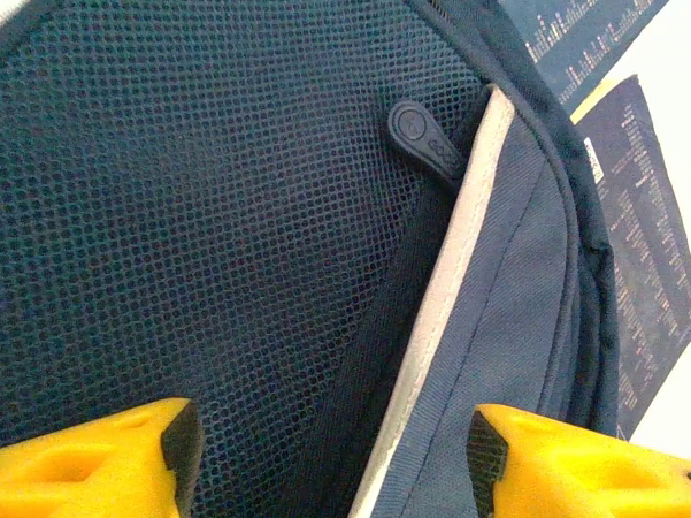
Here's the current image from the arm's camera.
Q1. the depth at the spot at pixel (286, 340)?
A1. The camera is 11.0 centimetres from the spot at pixel (286, 340).

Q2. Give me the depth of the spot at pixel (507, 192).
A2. The camera is 12.7 centimetres from the spot at pixel (507, 192).

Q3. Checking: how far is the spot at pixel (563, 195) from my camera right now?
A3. It's roughly 14.4 centimetres from the lens.

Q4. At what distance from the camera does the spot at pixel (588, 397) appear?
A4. It's about 16.0 centimetres away.

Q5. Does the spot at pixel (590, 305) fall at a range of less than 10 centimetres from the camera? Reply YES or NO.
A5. NO

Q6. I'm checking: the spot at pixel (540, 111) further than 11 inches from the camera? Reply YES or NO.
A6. NO

